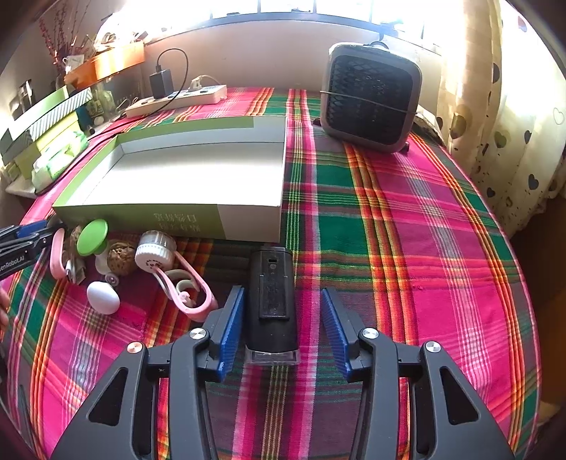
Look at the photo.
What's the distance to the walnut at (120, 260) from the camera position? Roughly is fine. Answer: The z-distance from the camera to the walnut at (120, 260) is 11 cm.
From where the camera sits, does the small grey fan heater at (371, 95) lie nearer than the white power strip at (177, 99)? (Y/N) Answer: Y
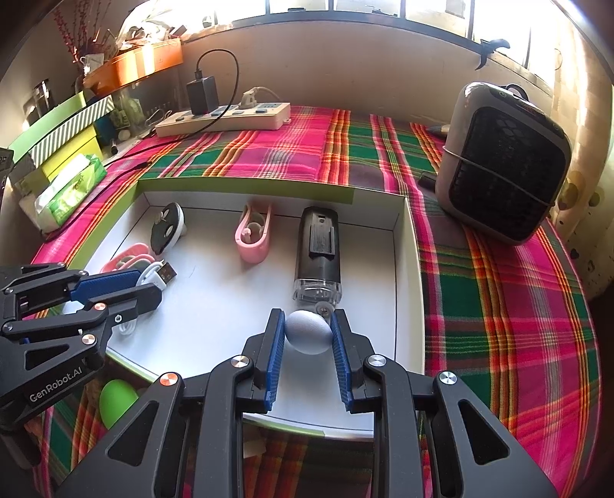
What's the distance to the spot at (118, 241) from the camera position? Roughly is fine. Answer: The z-distance from the camera to the spot at (118, 241) is 17 cm.
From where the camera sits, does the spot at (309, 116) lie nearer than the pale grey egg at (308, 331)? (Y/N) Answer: N
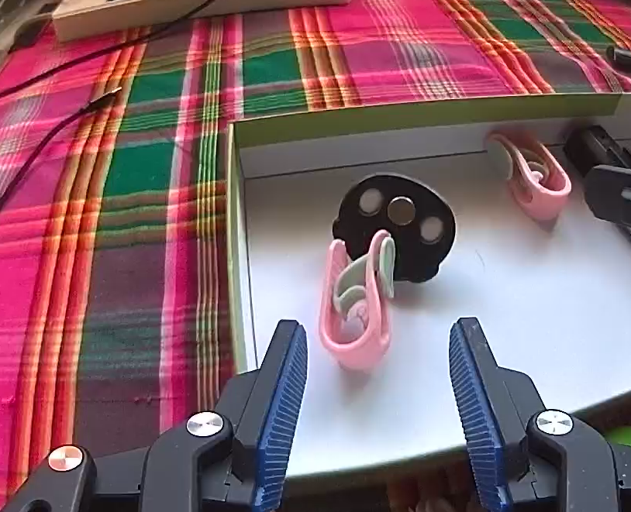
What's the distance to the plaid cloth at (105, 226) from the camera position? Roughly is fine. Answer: The z-distance from the camera to the plaid cloth at (105, 226) is 21 cm.
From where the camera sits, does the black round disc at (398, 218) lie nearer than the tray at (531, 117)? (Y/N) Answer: Y
